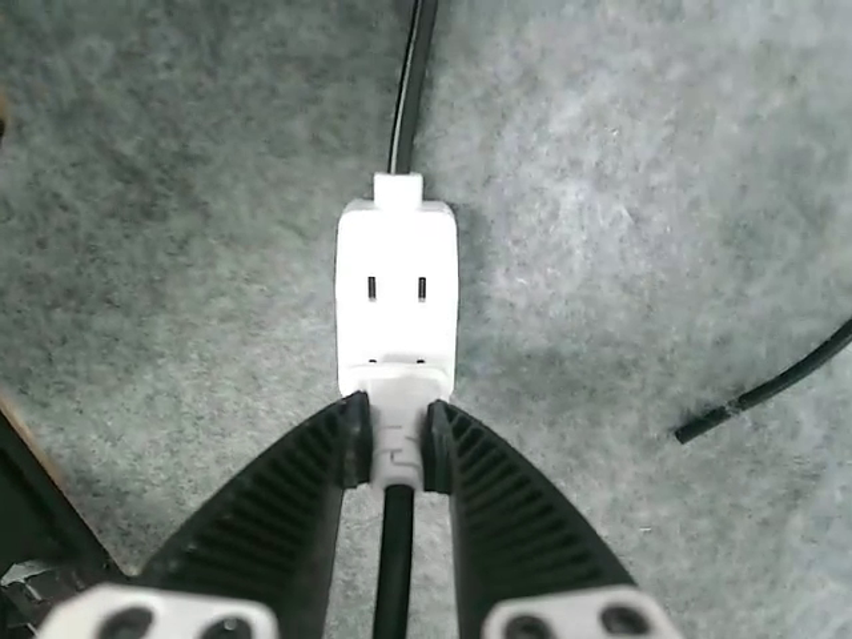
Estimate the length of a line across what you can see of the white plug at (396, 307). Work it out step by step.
Actual size ~ 6.7 cm
Endpoints: (396, 175), (396, 483)
Size in the image = 483 - 175 = 308 px
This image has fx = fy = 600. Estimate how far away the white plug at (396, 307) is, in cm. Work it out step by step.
Depth = focal length * actual size / size in the image = 600 * 6.7 / 308 = 13.1 cm
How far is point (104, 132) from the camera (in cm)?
14.6
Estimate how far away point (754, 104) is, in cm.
14.5
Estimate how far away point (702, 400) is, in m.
0.178
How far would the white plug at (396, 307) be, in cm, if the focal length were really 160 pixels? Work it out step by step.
Depth = focal length * actual size / size in the image = 160 * 6.7 / 308 = 3.5 cm
